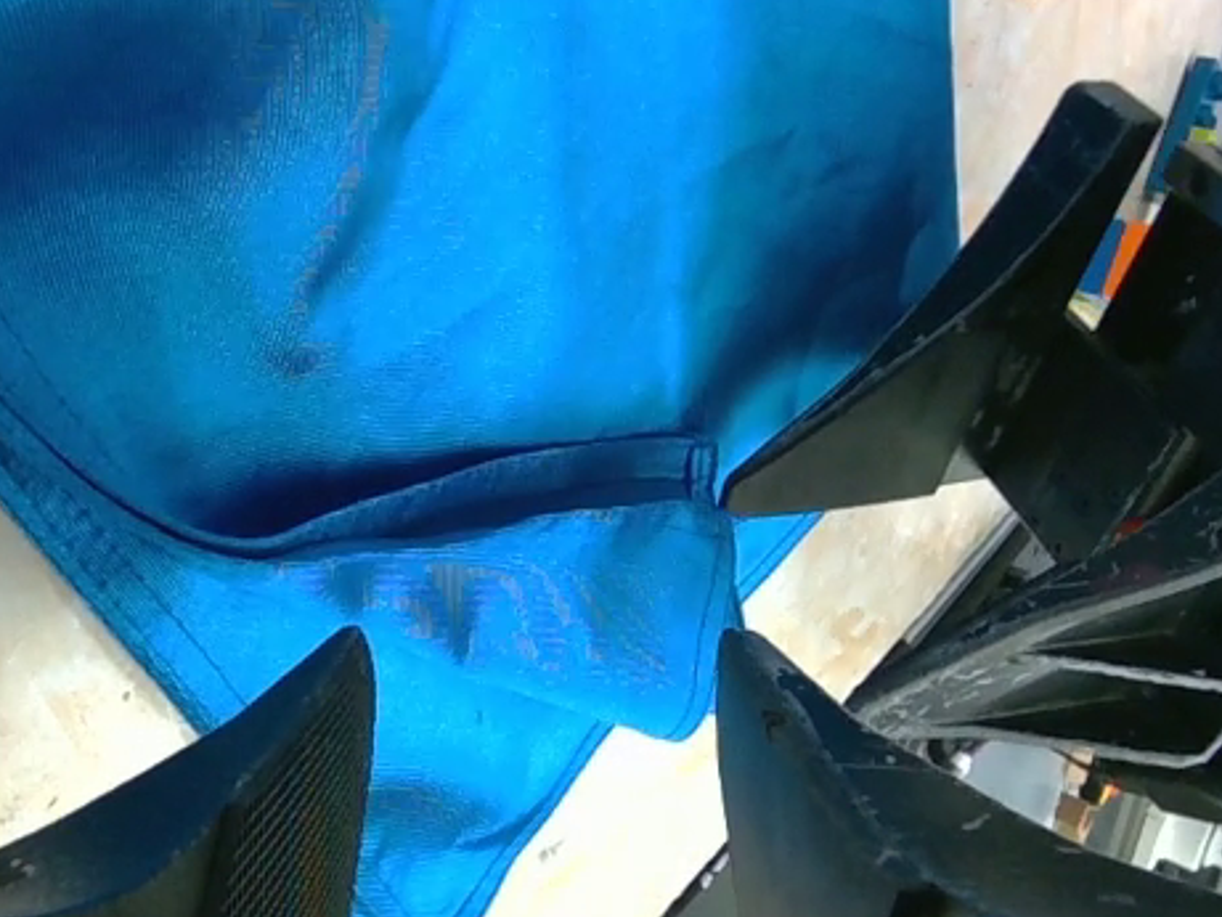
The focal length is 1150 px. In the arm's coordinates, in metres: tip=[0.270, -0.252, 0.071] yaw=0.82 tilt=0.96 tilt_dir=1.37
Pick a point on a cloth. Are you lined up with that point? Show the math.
Cloth: at (359, 208)
Going straight down, the gripper lands at: (290, 546)
Offset right in the picture ≈ 0.021 m
Offset up in the picture ≈ 0.050 m
Picture right, in the arm's axes = (cos(yaw), sin(yaw)) = (cos(0.82), sin(0.82)) = (0.682, 0.731)
Picture up, in the arm's axes = (-sin(yaw), cos(yaw)) = (-0.731, 0.682)
Move = offset right × picture right + offset up × picture up = 0.021 × (0.682, 0.731) + 0.050 × (-0.731, 0.682) = (-0.022, 0.049) m
Goal = tip + move = (0.270, -0.252) + (-0.022, 0.049) = (0.248, -0.203) m
Length of the move = √((-0.022)² + 0.049²) = 0.054 m
Lined up (within 0.02 m)? 0.054 ≥ 0.02, so no
